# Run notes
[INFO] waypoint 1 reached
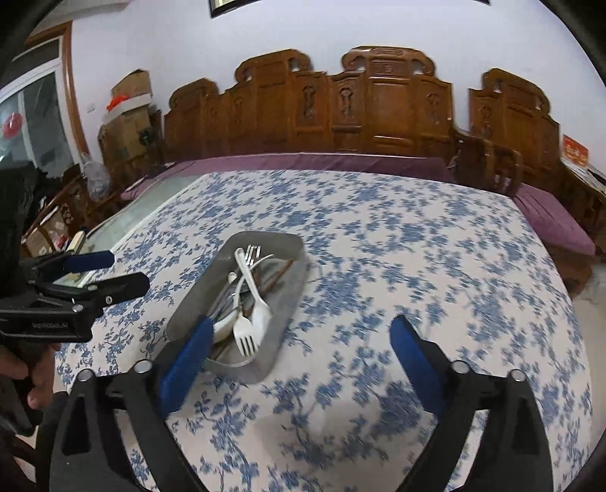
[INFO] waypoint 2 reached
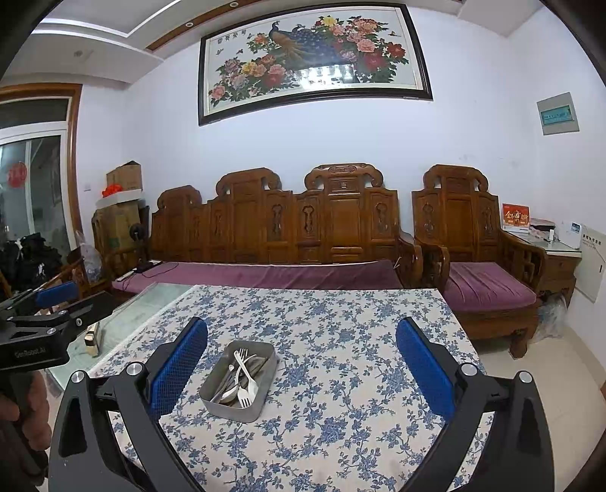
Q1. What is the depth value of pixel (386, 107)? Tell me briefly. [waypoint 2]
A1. 1288mm from the camera.

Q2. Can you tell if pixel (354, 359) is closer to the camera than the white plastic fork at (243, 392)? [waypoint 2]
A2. No

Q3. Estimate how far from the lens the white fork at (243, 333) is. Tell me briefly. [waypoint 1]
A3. That's 258mm.

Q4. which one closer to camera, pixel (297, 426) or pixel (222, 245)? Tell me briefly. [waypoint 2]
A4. That's pixel (297, 426).

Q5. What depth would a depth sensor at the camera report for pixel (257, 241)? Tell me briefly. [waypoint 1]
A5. 370mm, roughly.

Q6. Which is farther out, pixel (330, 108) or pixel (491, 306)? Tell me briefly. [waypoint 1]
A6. pixel (330, 108)

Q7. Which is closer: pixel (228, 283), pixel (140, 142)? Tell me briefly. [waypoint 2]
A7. Going with pixel (228, 283).

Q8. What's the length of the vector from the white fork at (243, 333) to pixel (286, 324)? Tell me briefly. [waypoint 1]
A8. Just about 53mm.

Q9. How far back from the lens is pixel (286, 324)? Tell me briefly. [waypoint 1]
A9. The camera is 274mm from pixel (286, 324).

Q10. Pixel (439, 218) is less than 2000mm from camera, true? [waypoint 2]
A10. Yes

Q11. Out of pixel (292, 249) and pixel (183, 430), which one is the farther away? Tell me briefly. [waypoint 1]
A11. Pixel (292, 249) is deeper.

